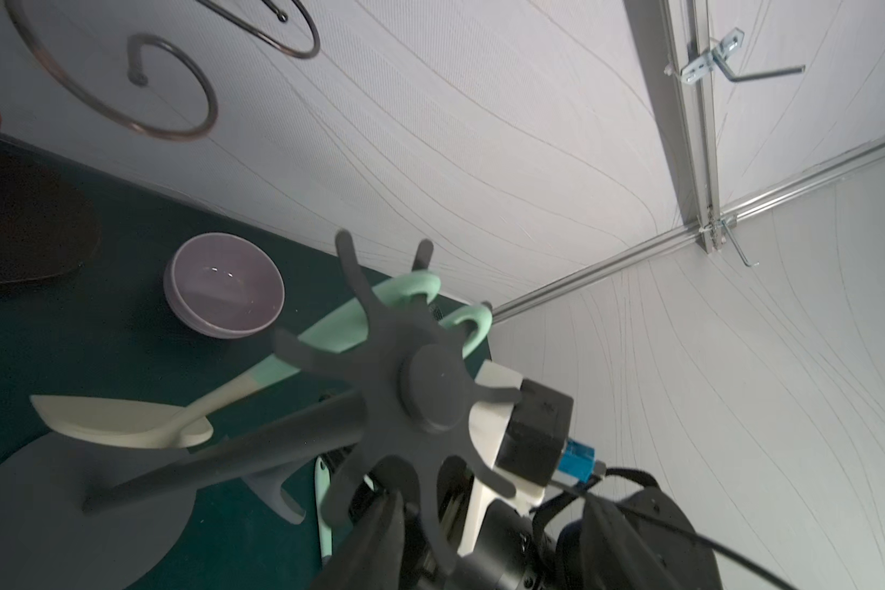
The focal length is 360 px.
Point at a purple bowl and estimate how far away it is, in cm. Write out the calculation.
Location: (224, 282)
Edges: (198, 331), (251, 243)
Size in pixels = √((251 - 198)² + (331 - 243)²) = 103 px
Real size ≈ 11.5 cm
Distance from the camera = focal length · real size / size in pixels = 360 · 11.5 / 103 = 40.2 cm
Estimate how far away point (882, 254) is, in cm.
63.7
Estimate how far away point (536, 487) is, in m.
0.15
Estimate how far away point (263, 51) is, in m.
0.32
